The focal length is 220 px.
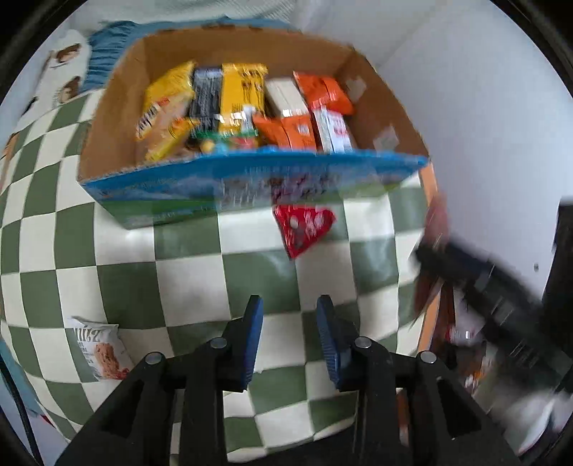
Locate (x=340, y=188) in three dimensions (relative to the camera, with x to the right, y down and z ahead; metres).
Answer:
(0.048, -0.049, 0.193)

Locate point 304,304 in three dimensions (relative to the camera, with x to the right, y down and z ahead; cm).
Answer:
(1.7, 6.3, 21.9)

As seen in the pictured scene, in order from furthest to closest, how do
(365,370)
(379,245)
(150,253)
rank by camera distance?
1. (379,245)
2. (150,253)
3. (365,370)

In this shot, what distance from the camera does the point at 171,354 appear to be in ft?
0.598

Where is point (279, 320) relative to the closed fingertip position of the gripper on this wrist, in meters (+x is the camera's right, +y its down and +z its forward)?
(-0.008, 0.044, 0.081)

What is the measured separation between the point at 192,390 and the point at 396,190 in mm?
297

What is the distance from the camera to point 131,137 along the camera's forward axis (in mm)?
172

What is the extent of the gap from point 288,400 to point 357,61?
0.440 meters

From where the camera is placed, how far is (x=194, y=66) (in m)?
0.188

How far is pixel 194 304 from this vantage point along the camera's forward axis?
0.632ft

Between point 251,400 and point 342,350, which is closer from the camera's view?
point 342,350

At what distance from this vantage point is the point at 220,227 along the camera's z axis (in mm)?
205

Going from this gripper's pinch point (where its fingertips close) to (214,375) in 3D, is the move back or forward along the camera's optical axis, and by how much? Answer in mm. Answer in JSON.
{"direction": "back", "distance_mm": 72}

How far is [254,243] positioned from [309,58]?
0.263 meters

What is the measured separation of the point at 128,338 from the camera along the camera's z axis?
6.64 inches

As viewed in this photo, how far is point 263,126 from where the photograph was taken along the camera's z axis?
20.8 cm

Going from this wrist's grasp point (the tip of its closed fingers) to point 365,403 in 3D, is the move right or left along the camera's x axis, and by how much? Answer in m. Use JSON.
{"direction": "right", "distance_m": 0.024}

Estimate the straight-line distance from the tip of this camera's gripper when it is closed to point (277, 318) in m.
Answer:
0.092

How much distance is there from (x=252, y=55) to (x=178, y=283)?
0.933 ft

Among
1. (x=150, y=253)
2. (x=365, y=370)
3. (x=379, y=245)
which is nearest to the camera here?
(x=365, y=370)

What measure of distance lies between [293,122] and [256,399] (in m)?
0.310

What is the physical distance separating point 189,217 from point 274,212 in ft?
0.276

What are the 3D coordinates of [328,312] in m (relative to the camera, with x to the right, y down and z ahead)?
(0.020, 0.035, 0.105)

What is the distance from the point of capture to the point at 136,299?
0.176 metres

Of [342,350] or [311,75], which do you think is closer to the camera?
[342,350]

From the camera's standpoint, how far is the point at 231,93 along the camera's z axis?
0.669 feet
